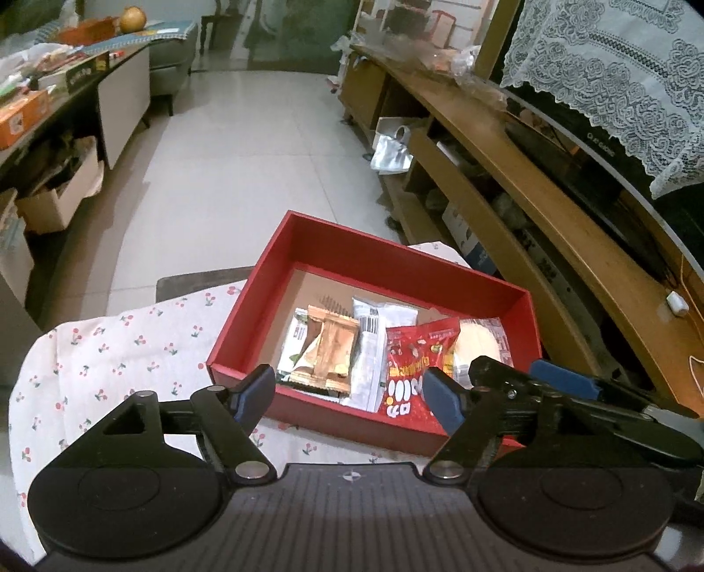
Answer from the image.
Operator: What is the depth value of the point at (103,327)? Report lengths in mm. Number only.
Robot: 258
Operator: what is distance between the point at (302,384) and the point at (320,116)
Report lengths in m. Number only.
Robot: 1.466
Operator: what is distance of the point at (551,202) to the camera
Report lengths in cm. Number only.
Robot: 42.1
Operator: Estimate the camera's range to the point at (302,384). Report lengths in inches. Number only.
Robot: 10.3
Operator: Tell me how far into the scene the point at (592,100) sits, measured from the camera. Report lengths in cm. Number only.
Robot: 42.3
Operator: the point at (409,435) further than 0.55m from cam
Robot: no
